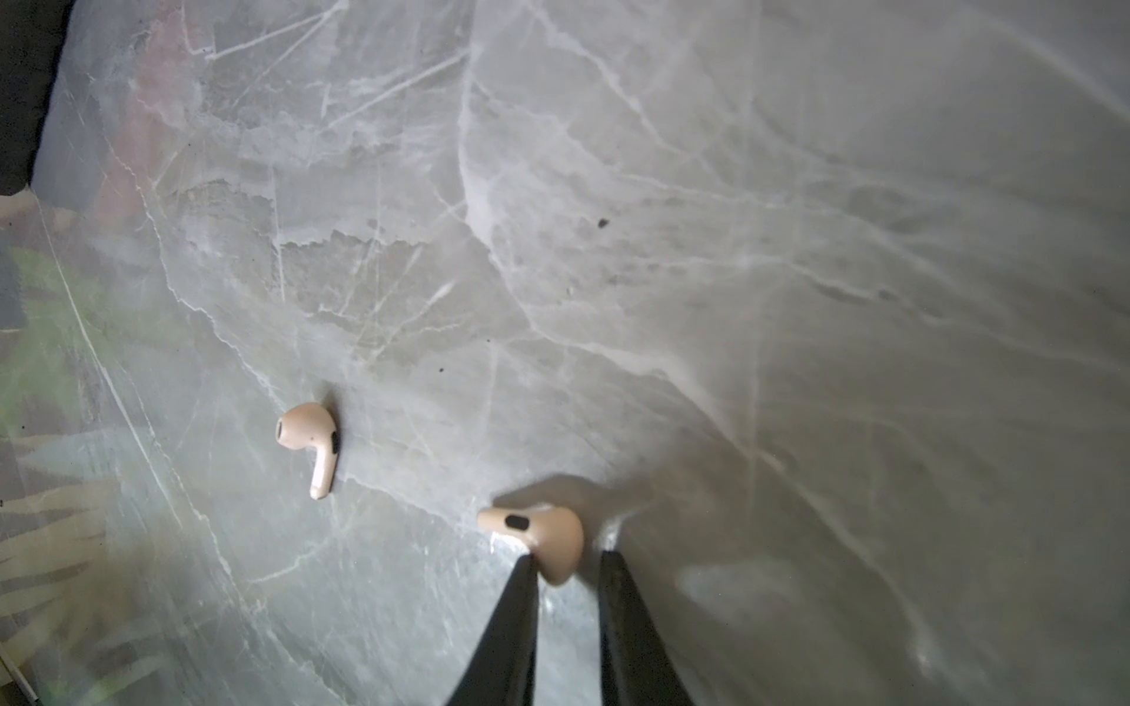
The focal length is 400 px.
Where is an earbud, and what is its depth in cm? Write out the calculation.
Location: (308, 430)
Edges: (293, 409), (333, 475)
Span in the image = √((333 - 293)² + (475 - 409)²) = 77 px
Actual span ≈ 2.6 cm
Distance = focal length · actual span / span in the image = 400 · 2.6 / 77 = 13.5 cm
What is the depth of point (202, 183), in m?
0.18
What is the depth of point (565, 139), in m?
0.10
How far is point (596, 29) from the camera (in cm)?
9.6
